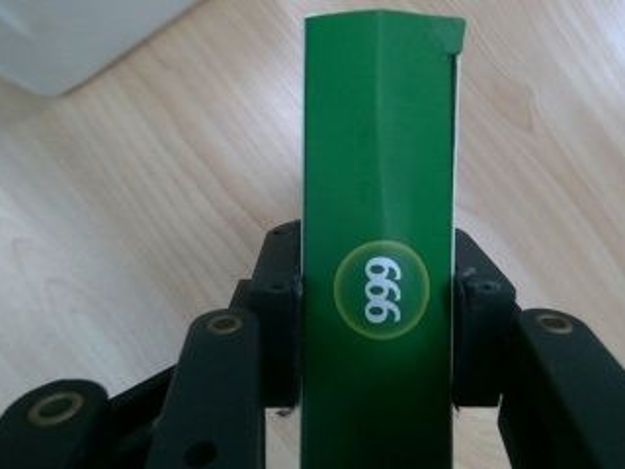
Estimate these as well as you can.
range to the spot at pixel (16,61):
24.3 centimeters.
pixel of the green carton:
(379,243)
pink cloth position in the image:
Not in view.
